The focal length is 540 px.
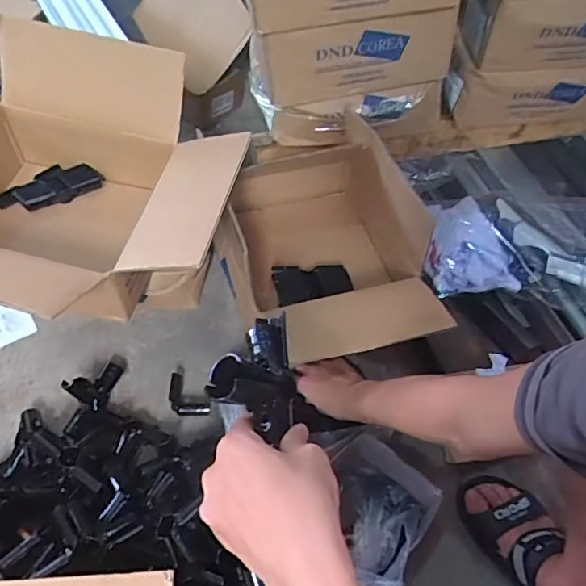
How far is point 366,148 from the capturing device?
0.918 metres

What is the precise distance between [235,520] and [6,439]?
0.644 meters

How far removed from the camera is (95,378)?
919 mm

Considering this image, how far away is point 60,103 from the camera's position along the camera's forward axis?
865 mm

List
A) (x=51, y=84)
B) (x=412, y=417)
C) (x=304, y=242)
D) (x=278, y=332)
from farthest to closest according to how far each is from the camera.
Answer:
(x=304, y=242) > (x=51, y=84) > (x=412, y=417) > (x=278, y=332)

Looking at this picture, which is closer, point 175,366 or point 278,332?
point 278,332

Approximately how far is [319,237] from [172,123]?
35.3 centimetres

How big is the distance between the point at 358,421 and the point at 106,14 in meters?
1.016

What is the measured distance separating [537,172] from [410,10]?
0.533 m

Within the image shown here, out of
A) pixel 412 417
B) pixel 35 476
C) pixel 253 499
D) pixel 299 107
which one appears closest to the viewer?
pixel 253 499

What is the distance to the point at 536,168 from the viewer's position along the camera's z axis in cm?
119.4

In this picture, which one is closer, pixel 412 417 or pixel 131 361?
pixel 412 417

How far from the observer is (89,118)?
87.5cm

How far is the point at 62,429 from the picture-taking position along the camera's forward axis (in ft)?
2.811

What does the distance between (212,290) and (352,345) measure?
378mm

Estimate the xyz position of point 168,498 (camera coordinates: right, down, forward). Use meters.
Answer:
(-0.178, 0.293, 0.776)

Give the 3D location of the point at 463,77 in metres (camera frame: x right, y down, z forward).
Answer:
(0.324, -0.408, 1.033)

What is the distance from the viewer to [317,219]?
1.061 m

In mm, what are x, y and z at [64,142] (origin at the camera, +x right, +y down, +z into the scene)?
(-389, -256, 925)

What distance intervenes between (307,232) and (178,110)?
339 millimetres

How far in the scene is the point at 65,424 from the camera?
2.826 ft

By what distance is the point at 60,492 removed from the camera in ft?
2.461

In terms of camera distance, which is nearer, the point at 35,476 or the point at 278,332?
the point at 278,332
